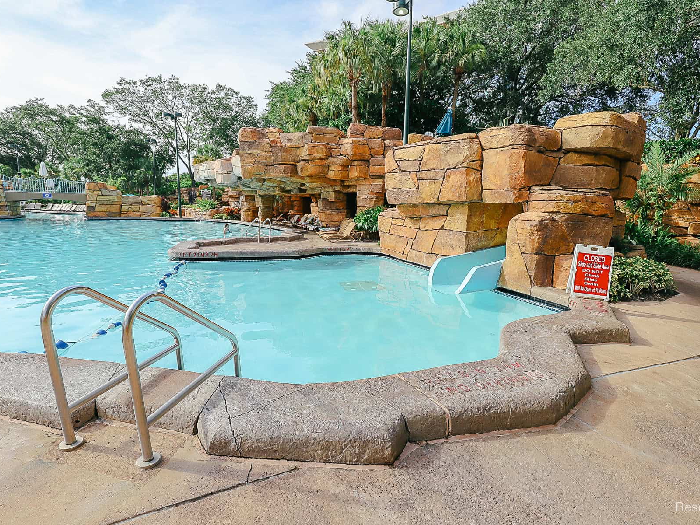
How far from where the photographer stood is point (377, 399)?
2.11m

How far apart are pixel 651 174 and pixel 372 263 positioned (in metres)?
7.42

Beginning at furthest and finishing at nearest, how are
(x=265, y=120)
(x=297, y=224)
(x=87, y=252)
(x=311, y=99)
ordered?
1. (x=265, y=120)
2. (x=311, y=99)
3. (x=297, y=224)
4. (x=87, y=252)

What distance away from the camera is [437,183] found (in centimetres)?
760

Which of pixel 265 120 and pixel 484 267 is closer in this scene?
pixel 484 267

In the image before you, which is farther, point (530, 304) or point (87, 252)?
point (87, 252)

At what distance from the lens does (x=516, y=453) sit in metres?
1.86

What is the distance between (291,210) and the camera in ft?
64.8

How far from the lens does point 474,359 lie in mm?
4074

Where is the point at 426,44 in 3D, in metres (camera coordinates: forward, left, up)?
(17.77, -3.97, 11.21)

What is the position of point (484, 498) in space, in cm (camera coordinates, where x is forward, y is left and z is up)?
(157, -62, -107)

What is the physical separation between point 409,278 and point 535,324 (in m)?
4.40

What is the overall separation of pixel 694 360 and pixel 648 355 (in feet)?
1.16

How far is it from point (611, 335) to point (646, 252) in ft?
20.3

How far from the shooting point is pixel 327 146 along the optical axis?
12474mm

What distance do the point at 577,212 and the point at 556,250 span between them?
0.70 m

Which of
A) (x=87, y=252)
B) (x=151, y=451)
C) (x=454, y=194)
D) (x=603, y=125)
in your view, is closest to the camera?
(x=151, y=451)

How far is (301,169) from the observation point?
1293 cm

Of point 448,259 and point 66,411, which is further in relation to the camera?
point 448,259

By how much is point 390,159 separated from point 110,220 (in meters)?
20.1

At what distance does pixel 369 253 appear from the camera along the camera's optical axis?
1019cm

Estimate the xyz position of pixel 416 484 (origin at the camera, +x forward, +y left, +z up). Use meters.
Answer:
(1.65, -0.32, -1.06)

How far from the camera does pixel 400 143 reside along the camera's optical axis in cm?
1271
